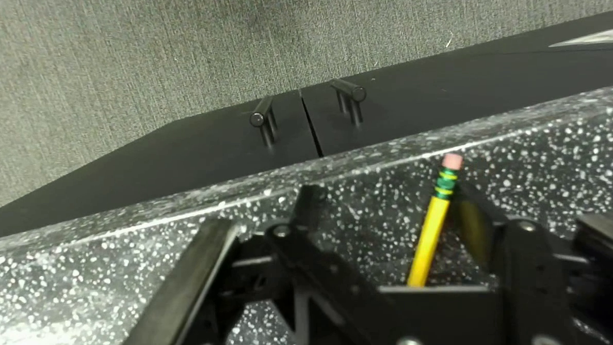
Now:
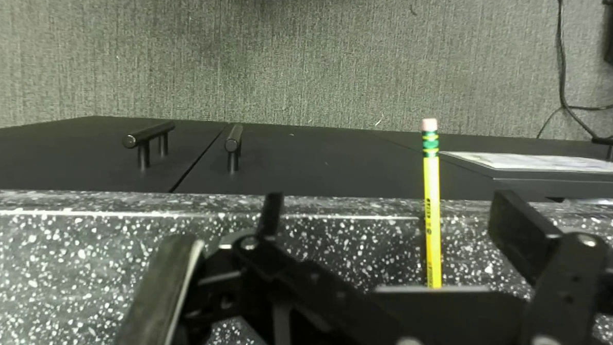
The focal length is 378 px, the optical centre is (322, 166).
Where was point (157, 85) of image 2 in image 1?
[219, 74]
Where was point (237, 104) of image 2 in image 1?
[298, 69]
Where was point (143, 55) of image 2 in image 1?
[197, 49]
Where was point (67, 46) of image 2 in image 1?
[129, 63]
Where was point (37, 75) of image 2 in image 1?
[113, 99]
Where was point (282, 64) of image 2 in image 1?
[332, 13]
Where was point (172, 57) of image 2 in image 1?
[224, 42]
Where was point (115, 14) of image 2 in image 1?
[160, 17]
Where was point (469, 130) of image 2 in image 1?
[555, 20]
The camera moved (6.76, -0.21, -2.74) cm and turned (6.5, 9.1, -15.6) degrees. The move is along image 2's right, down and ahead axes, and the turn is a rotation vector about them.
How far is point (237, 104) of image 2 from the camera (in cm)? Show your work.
In image 1: (298, 69)
Lens distortion: small
Corrected for the turn = (298, 69) rotated by (-6.5, -9.1, 15.6) degrees = (260, 101)
Parallax in x = 260 - 237 = 23 px
Pixels from centre = 260 - 322 = -62 px
Depth = (focal length · move right - pixels from centre · move ahead) / parallax = (378 · 6.76 - (-62) · (-2.74)) / 23 = (2555.28 - 169.88) / 23 = 2385.4 / 23 = 103.7 cm
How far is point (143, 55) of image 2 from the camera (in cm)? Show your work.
In image 1: (197, 49)
Lens distortion: small
Corrected for the turn = (197, 49) rotated by (-6.5, -9.1, 15.6) degrees = (165, 51)
Parallax in x = 165 - 143 = 22 px
Pixels from centre = 165 - 322 = -157 px
Depth = (focal length · move right - pixels from centre · move ahead) / parallax = (378 · 6.76 - (-157) · (-2.74)) / 22 = (2555.28 - 430.18) / 22 = 2125.1 / 22 = 96.6 cm
